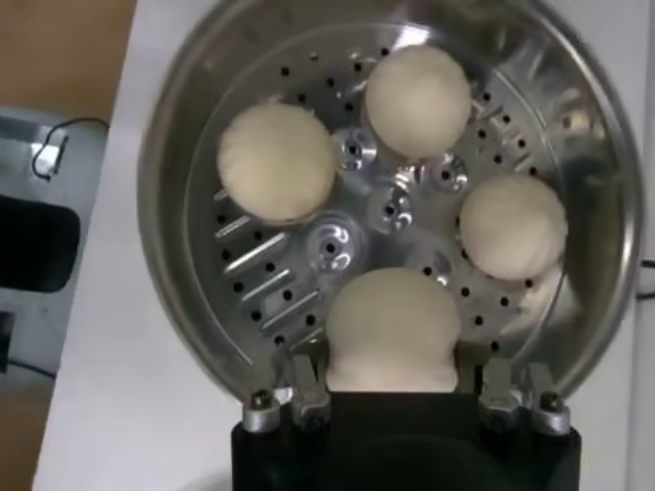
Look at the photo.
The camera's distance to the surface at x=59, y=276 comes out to 92.4 centimeters.
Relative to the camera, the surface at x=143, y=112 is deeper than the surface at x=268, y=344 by 16.6 centimeters.
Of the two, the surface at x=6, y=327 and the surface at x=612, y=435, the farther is the surface at x=6, y=327.
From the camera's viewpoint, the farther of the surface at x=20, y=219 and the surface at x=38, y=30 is the surface at x=38, y=30.
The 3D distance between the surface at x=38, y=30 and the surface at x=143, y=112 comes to 105.5 centimeters.
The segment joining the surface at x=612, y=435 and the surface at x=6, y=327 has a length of 106.6 centimeters.
